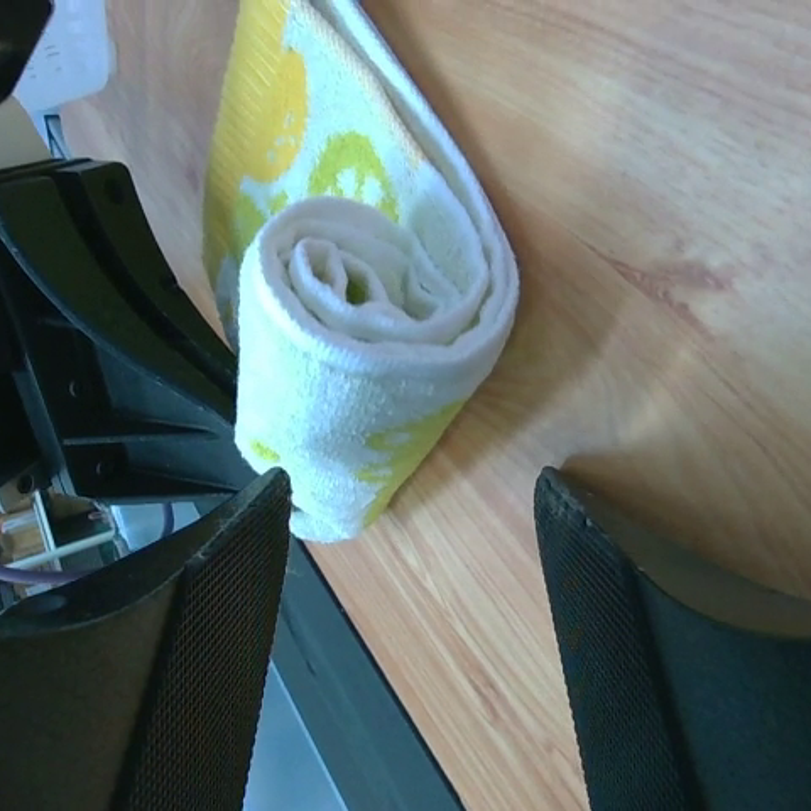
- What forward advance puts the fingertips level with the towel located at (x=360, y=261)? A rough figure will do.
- 3 centimeters
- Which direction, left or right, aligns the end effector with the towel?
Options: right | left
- left
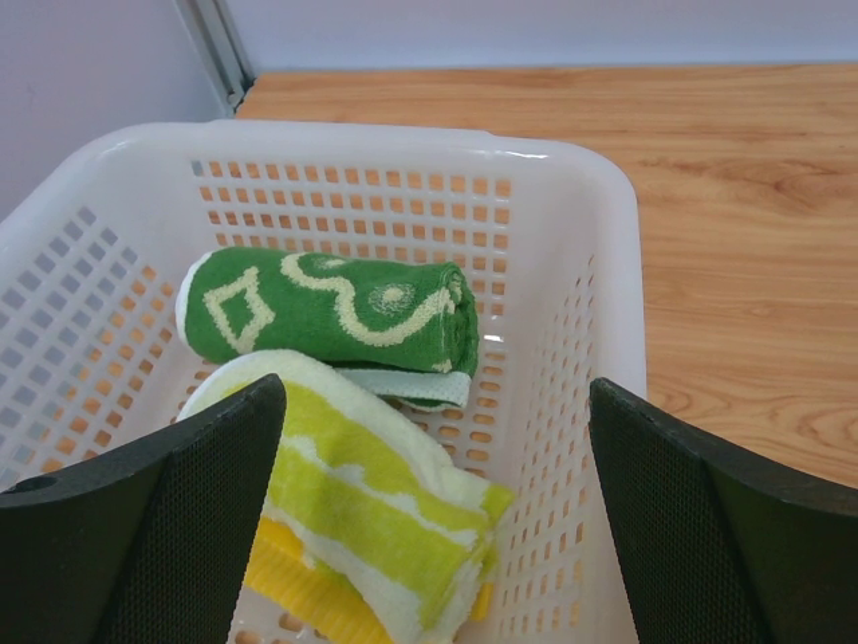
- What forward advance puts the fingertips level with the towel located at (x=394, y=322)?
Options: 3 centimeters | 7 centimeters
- 7 centimeters
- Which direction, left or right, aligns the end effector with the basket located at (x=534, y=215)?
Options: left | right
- right
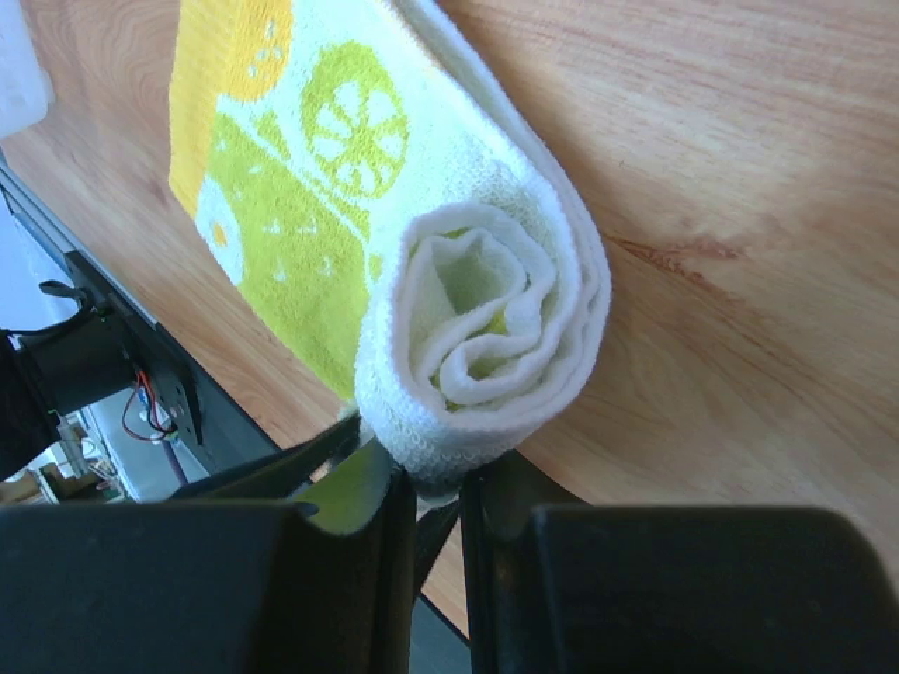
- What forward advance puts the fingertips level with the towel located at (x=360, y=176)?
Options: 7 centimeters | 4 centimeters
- 4 centimeters
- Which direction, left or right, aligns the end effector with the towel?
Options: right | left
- left
